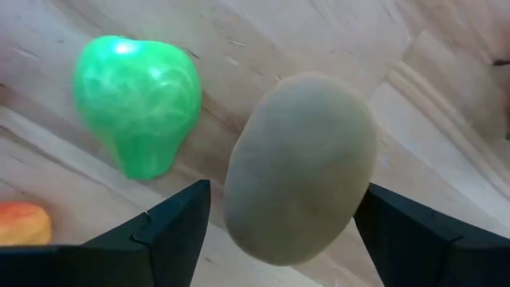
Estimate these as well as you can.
### If this shot were displayed unmirrored, unlike a selfie preview, is the green fruit at <137, 91> on the left or right of the tan oval fruit at <304, 158>?
left

### Which one, the tan oval fruit at <304, 158> or the green fruit at <137, 91>, is not the leftmost of the two?
the tan oval fruit

